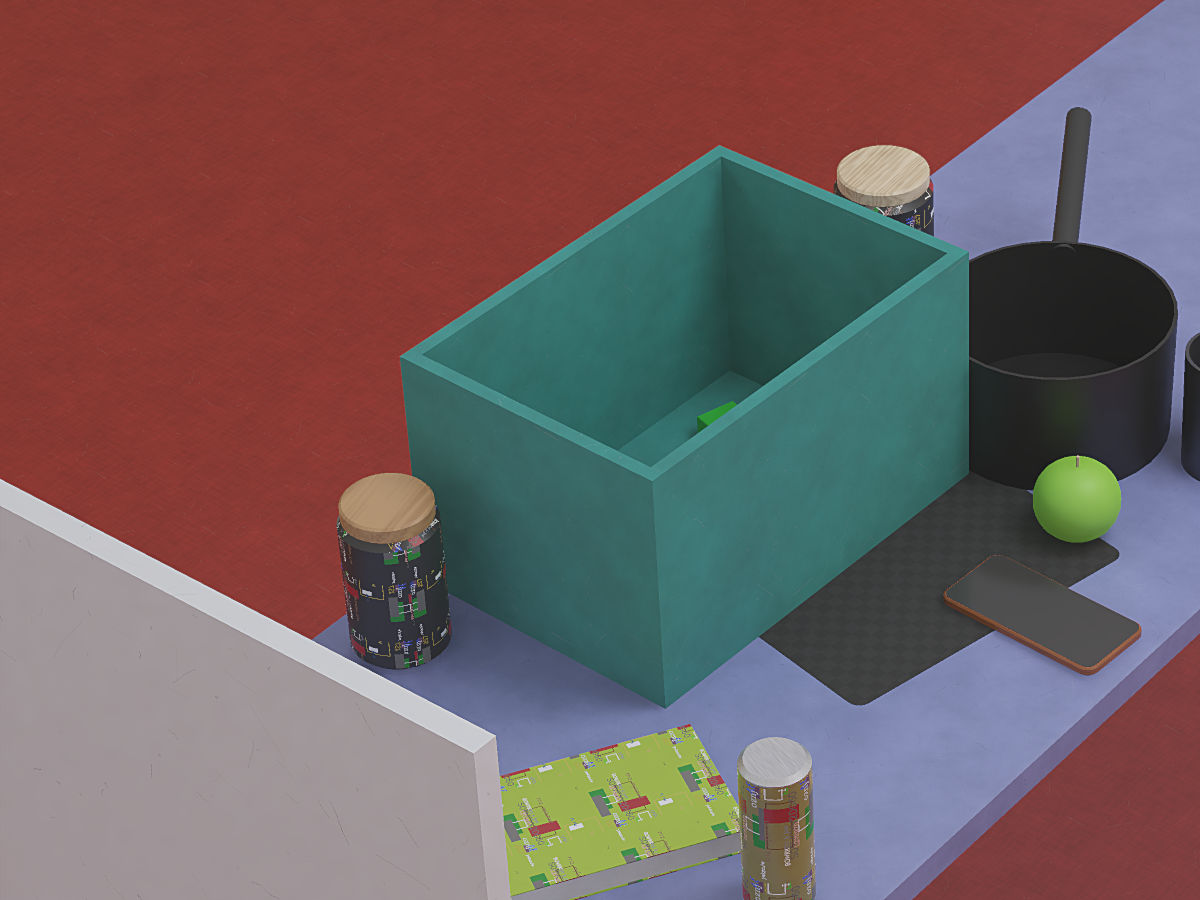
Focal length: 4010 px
[request] Determine whether the point at (501, 840) is positioned at a distance of less than 5 metres from the camera.
[reply] yes
[request] 2 metres — is the phone @ (1042, 614) closer than that to the camera?
[reply] no
[request] Say whether the can @ (776, 820) is located less than 6 metres from the camera that shot this.
[reply] yes
[request] Give me the range from the camera to the jar @ (393, 571).
[reply] approx. 3.1 metres
[request] Say which is more distant from the camera: the point at (75, 193) or the pot @ (1066, 334).
[reply] the point at (75, 193)
[request] Between the point at (396, 465) and the point at (696, 54), which is at greater depth?
[reply] the point at (696, 54)
